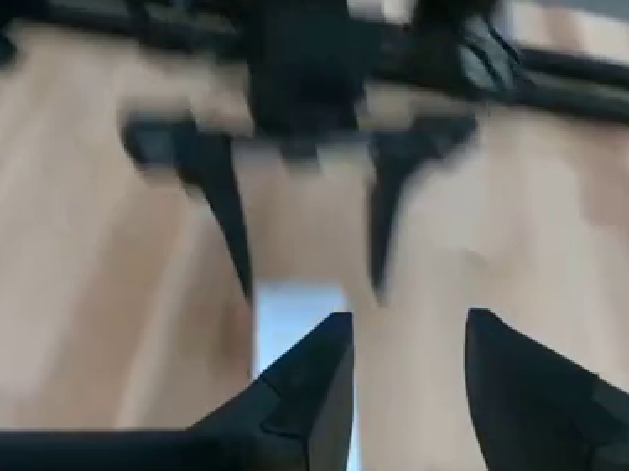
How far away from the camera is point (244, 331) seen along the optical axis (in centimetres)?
34.3

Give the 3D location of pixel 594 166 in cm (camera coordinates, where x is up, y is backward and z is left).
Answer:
(5.9, -44.9, -24.0)

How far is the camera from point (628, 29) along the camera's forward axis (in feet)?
1.84

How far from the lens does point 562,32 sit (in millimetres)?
544

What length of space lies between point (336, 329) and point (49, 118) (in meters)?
0.41

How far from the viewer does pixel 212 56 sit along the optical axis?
1.625ft

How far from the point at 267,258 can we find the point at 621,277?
26.0 centimetres

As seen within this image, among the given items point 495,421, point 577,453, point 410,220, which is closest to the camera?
point 577,453

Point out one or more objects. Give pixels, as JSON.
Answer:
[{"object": "strip", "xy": [294, 324]}]

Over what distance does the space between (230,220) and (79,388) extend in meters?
0.13

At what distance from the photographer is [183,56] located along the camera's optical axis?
0.49m

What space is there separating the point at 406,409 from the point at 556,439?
0.879 ft

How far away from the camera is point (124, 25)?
19.40 inches

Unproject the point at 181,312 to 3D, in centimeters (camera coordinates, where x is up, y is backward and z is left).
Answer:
(-4.8, -34.7, 8.2)

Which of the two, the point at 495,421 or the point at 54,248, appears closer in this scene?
the point at 495,421

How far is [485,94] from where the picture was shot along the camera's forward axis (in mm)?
481

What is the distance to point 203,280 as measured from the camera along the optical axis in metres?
0.36

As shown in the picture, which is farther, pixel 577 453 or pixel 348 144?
pixel 348 144
